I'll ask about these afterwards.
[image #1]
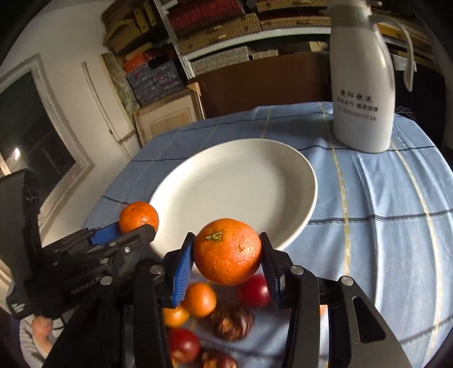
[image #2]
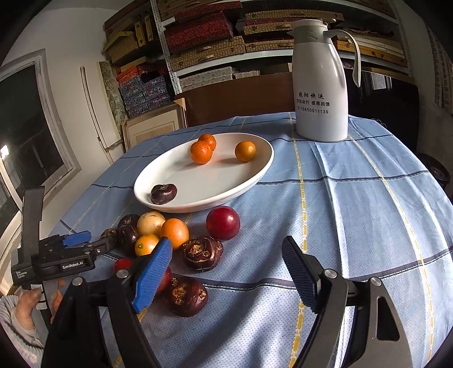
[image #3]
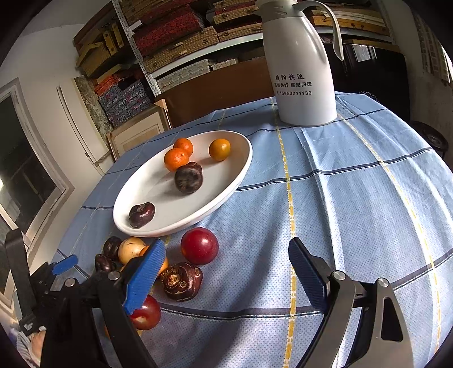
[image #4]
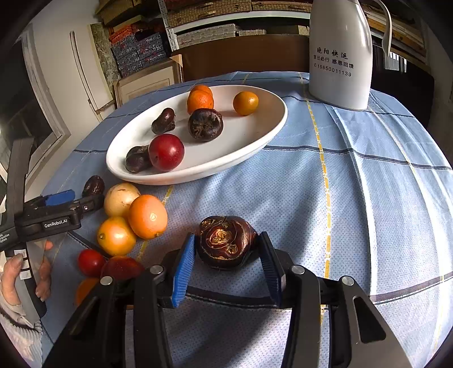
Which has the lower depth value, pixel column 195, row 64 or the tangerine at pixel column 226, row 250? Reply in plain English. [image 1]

The tangerine at pixel column 226, row 250 is in front.

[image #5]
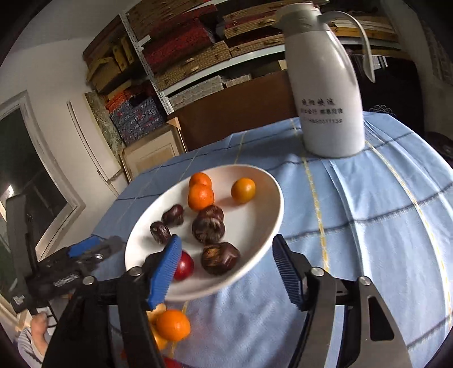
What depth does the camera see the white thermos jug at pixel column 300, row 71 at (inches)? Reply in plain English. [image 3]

9.5 inches, roughly.

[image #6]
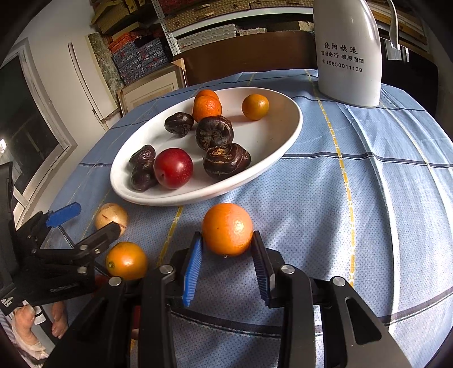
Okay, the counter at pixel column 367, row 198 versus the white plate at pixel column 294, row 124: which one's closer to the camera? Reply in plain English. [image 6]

The counter is nearer the lens.

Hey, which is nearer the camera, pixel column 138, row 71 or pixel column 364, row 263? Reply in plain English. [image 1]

Pretty sure it's pixel column 364, row 263.

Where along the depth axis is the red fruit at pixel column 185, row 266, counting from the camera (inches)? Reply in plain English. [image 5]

7.1 inches.

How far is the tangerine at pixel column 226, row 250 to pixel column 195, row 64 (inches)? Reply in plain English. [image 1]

My estimate is 50.0 inches.

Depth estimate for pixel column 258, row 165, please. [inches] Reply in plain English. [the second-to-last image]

14.1 inches.

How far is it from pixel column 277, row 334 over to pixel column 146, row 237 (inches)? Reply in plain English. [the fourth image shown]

The distance is about 4.8 inches.

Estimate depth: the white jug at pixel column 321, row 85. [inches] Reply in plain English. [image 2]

Close to 10.8 inches.

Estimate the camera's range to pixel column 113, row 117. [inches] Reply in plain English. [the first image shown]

It's 43.7 inches away.

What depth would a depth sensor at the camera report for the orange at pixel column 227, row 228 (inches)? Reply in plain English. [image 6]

About 4.2 inches.

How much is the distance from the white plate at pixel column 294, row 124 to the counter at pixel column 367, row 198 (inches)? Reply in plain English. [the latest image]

I'd say 4.0 inches.

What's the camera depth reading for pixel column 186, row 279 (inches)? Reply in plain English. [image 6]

It's about 2.8 inches away.

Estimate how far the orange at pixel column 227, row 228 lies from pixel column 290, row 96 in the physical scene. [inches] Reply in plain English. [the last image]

My estimate is 11.6 inches.

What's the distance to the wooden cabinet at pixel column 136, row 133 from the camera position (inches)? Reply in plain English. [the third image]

Close to 46.2 inches.

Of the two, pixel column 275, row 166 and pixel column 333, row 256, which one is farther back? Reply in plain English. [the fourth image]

Pixel column 275, row 166 is further.

